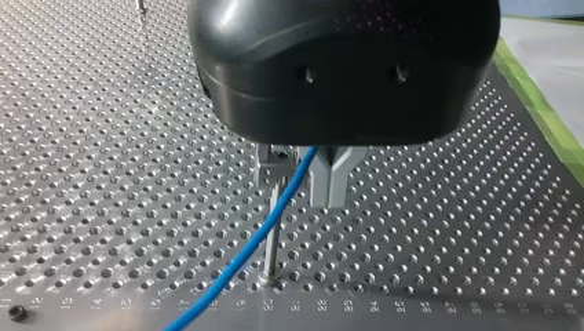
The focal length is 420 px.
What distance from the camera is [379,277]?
1.096 feet

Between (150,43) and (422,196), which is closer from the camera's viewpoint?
(422,196)

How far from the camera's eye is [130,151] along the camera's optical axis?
0.414 meters

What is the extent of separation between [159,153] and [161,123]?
5.1cm

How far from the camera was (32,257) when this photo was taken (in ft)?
1.034

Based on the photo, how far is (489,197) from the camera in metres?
0.417

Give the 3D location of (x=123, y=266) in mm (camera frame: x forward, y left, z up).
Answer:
(317, 131, -67)

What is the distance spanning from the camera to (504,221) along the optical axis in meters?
0.395

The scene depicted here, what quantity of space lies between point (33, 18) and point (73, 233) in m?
0.429

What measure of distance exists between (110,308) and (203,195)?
0.406ft

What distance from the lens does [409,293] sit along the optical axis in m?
0.327

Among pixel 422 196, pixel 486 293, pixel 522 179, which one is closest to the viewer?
pixel 486 293

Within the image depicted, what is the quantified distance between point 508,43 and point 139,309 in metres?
0.710

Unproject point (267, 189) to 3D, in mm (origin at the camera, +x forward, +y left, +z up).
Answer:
(394, 27, -10)

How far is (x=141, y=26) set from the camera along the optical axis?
61.3 centimetres

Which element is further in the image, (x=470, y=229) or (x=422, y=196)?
(x=422, y=196)

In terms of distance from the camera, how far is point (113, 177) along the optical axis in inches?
15.17

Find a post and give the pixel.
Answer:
[273, 233]
